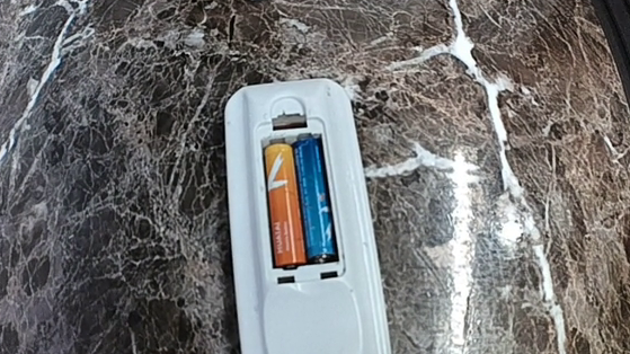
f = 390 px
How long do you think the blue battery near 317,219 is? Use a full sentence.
The object referred to as the blue battery near 317,219 is roughly 4.3 centimetres long.
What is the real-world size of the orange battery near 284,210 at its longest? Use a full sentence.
The estimated length of the orange battery near 284,210 is 4.3 centimetres.
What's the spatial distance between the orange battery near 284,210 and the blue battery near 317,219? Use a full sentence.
Going straight from the orange battery near 284,210 to the blue battery near 317,219 covers 1.1 centimetres.
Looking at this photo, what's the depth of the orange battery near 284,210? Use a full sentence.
The estimated depth of the orange battery near 284,210 from the camera is 12.7 centimetres.
